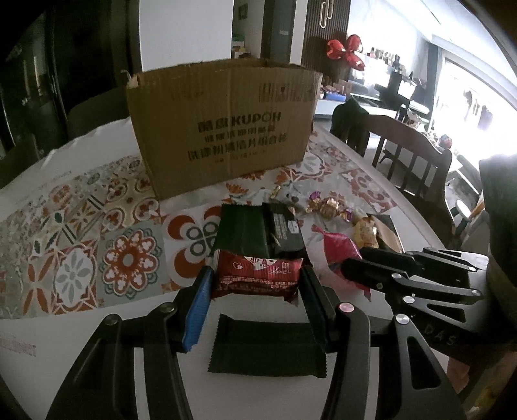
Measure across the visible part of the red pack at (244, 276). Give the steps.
Physical size ~ 4.9 cm
Edge pixels: (216, 273), (297, 282)
Size in the image = sqrt((297 - 216)**2 + (282 - 273)**2) = 81 px
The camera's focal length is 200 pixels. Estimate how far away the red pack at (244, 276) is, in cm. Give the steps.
Distance = focal length * physical size / size in the image = 200 * 4.9 / 81 = 12.1 cm
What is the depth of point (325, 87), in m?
1.934
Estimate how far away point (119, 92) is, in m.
0.439
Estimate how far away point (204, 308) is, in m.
0.094
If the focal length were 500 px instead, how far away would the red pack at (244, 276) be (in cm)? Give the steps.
Distance = focal length * physical size / size in the image = 500 * 4.9 / 81 = 30.2 cm
